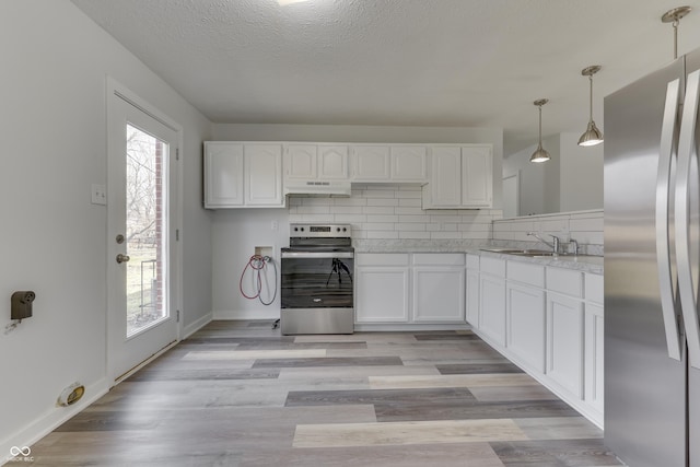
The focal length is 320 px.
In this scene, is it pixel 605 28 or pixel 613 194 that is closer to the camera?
pixel 613 194

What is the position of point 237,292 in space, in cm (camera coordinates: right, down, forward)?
(-132, 70, 380)

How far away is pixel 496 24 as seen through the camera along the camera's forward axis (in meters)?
1.97

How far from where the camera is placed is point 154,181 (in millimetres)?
2688

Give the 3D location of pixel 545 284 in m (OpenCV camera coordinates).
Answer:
(1.28, 0.34, 2.10)

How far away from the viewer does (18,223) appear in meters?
1.51

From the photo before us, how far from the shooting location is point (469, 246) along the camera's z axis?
3910 mm

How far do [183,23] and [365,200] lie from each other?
2.41 m

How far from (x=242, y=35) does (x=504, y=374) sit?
2.97 metres

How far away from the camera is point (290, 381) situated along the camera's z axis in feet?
7.43

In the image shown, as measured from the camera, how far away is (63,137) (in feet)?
5.80

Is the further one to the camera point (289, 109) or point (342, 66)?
point (289, 109)

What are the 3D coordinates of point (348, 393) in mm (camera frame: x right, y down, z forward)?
(-11, 1038, 2090)

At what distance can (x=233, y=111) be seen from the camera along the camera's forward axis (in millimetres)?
3398

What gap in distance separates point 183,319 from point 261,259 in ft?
3.38

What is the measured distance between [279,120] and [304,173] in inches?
28.6

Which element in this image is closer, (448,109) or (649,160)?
(649,160)

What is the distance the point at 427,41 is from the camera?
7.00 ft

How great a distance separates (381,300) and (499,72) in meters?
2.31

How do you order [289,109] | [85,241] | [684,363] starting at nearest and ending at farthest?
[684,363] < [85,241] < [289,109]

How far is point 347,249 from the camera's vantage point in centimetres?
334

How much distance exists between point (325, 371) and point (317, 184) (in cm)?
192

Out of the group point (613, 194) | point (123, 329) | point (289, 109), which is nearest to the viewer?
point (613, 194)
